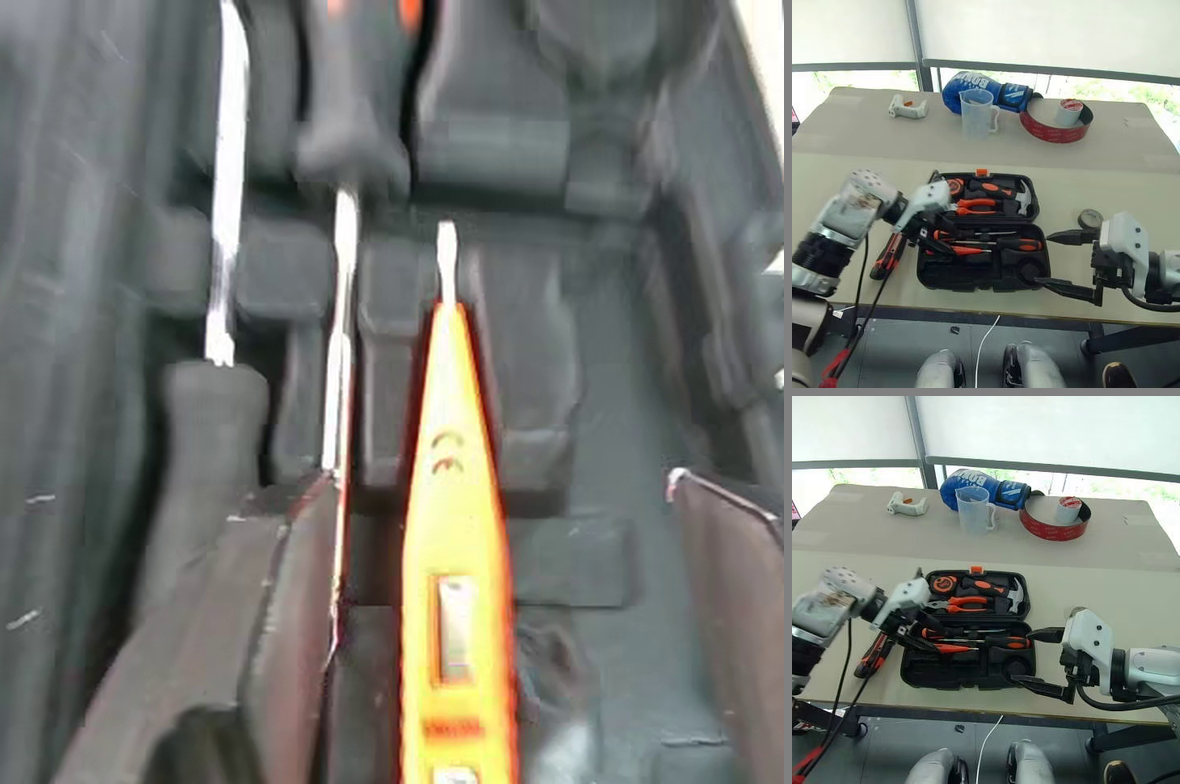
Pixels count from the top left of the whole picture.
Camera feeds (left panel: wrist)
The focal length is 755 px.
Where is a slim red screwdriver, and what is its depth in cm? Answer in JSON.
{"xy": [449, 625], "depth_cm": 12.2}
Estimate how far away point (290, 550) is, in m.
0.084
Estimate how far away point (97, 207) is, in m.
0.132
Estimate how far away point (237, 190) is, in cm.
14.8
